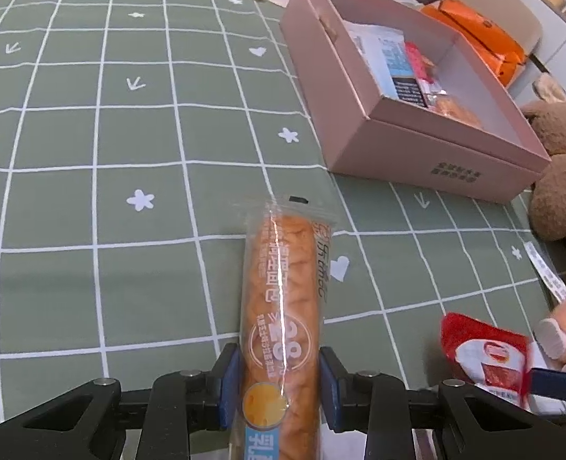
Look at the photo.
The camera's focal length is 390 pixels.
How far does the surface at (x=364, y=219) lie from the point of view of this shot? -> 24.2 cm.
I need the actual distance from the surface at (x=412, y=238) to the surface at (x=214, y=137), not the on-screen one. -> 14.2 cm.
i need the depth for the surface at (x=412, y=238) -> 25.0 cm.
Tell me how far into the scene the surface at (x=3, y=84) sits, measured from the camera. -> 19.7 cm.
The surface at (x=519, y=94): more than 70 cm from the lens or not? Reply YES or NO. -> YES.
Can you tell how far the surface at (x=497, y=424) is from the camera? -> 7.2 cm.
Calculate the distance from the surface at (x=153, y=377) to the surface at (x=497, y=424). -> 12.9 cm.
